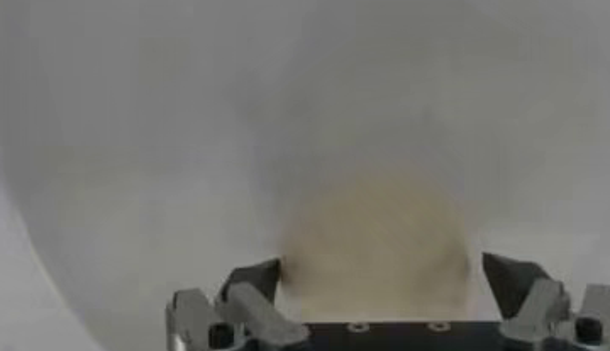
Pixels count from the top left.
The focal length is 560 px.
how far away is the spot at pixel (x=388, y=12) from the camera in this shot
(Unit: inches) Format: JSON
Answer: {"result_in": 9.1}
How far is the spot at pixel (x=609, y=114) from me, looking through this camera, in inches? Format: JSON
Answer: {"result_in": 9.9}
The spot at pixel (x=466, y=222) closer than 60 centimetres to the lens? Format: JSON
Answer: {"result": true}
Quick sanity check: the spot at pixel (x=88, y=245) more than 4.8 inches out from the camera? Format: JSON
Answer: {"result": true}
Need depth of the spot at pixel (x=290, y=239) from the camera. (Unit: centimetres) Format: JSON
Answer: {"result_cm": 24.5}
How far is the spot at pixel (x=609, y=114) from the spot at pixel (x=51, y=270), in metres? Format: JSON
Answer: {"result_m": 0.249}
